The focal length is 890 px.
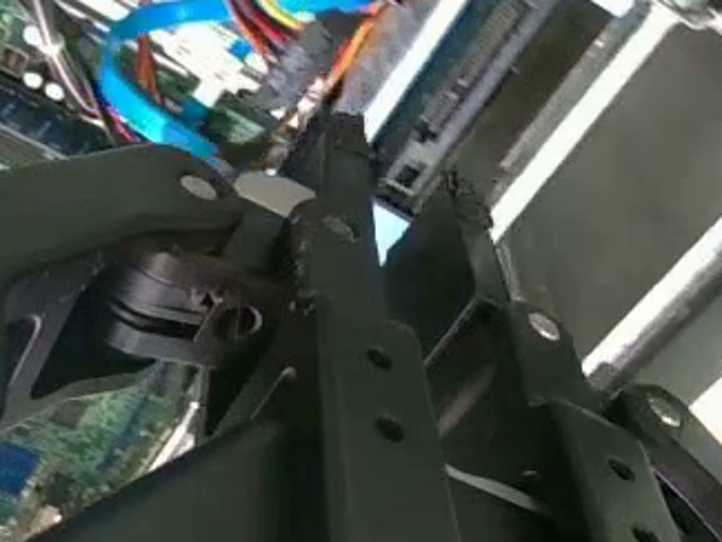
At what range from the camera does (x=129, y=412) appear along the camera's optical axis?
0.437m

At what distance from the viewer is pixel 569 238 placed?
0.312 meters

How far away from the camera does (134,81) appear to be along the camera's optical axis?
29.7 cm

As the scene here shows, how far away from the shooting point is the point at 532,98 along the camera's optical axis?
20.2cm

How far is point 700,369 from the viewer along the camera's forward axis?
0.216 metres

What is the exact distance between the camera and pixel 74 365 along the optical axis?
10.0 centimetres

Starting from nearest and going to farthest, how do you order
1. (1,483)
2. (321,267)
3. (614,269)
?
1. (321,267)
2. (614,269)
3. (1,483)

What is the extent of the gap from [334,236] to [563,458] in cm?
4.0

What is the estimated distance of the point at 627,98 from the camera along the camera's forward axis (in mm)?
323

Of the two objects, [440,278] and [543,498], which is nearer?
[543,498]

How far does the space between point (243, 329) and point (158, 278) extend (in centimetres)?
1.3

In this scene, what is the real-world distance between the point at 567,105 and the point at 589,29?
0.69 inches

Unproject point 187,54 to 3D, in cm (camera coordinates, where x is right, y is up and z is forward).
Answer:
(-5.9, 7.3, 29.4)

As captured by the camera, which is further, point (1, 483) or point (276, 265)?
point (1, 483)

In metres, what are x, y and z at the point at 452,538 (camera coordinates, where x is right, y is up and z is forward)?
(0.007, -0.022, 0.073)

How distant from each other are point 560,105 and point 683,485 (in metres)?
0.112

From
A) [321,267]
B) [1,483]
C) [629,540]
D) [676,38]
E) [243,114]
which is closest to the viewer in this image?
[629,540]

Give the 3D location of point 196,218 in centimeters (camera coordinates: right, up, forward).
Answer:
(-2.0, 0.6, 10.5)

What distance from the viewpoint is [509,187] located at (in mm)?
213

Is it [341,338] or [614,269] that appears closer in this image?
[341,338]

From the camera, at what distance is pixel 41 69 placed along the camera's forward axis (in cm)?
33.3

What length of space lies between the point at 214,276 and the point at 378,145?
4.60 inches

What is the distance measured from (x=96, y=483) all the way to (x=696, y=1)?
0.386m
